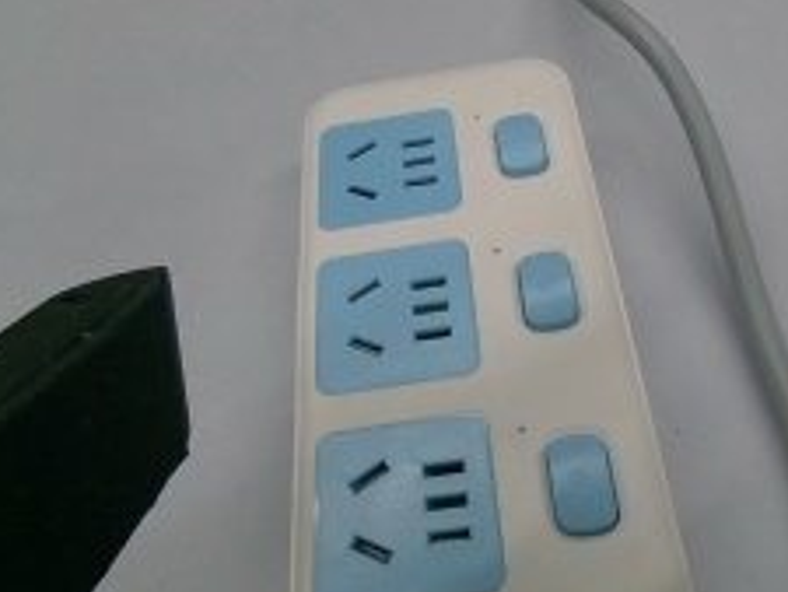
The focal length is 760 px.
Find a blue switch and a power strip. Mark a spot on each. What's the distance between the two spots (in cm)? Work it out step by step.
Blue switch: at (576, 457), depth: about 14.1 cm
Power strip: at (488, 569), depth: about 13.3 cm
Difference in the image plane: about 2.4 cm
Depth difference = 14.1 - 13.3 = 0.8 cm
Straight-line distance = sqrt(difference in the image plane^2 + depth difference^2) = sqrt(2.4^2 + 0.8^2) = 2.5 cm
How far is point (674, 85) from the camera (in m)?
0.20
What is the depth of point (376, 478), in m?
0.14
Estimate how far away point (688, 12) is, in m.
0.24
